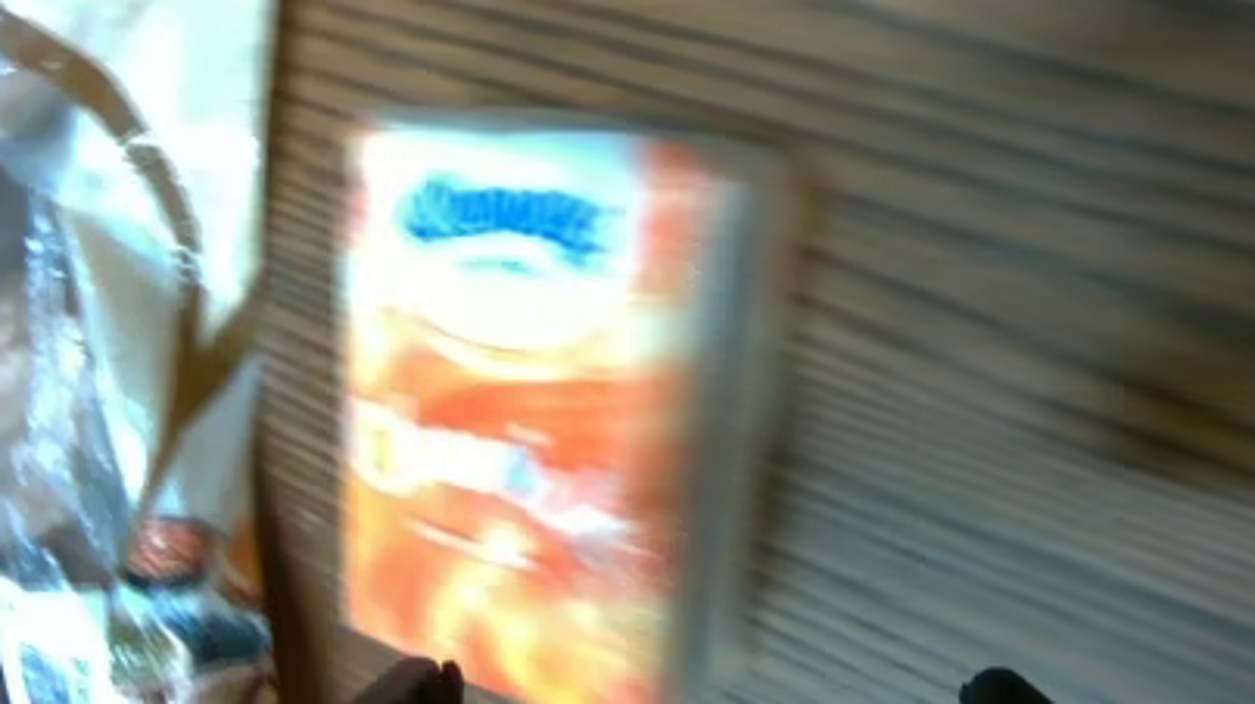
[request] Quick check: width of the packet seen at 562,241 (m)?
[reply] 0.055 m
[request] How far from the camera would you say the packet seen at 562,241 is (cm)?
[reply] 11.1 cm
